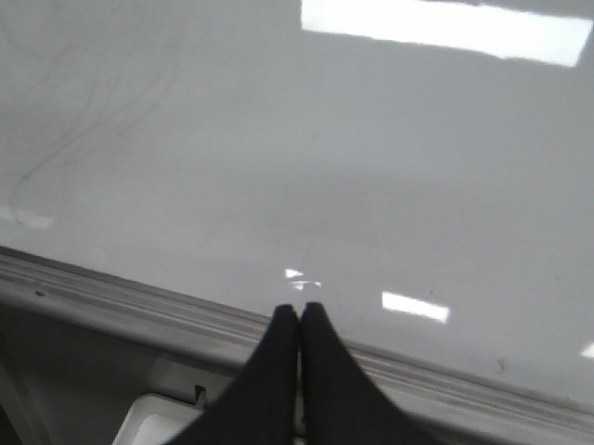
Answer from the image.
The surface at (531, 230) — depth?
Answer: 15.6 centimeters
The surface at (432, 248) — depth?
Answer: 16.0 centimeters
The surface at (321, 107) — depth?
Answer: 16.9 centimeters
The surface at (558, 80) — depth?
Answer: 15.9 centimeters
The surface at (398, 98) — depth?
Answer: 16.5 centimeters
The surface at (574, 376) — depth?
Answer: 15.1 centimeters
